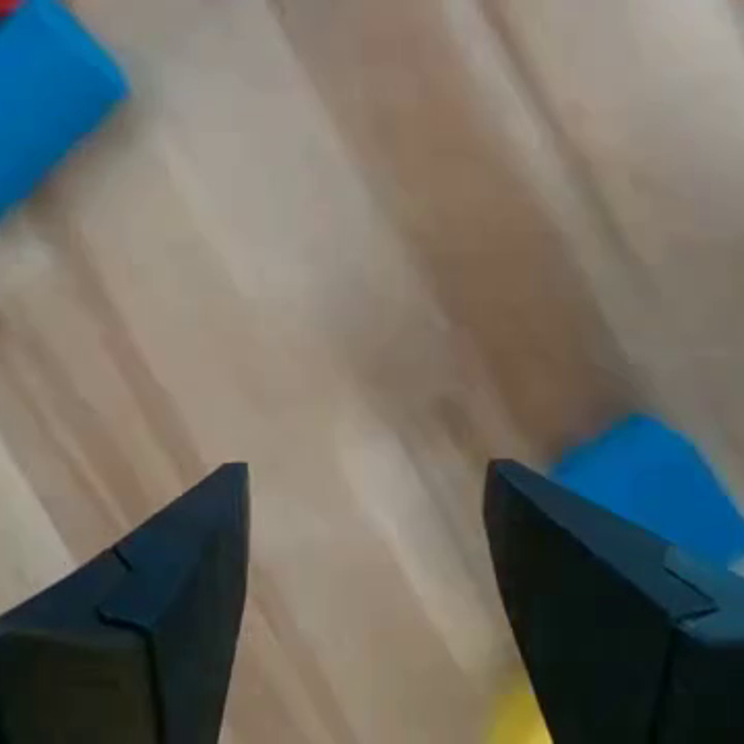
1. Suppose a check flags an error unless the blue block @ (x=639, y=472) sits left of the gripper from the camera's view. Would the check pass?
a. no
b. yes
a
2. Does dragging the blue block @ (x=639, y=472) leftward take it away from the middle of the image?
a. yes
b. no
b
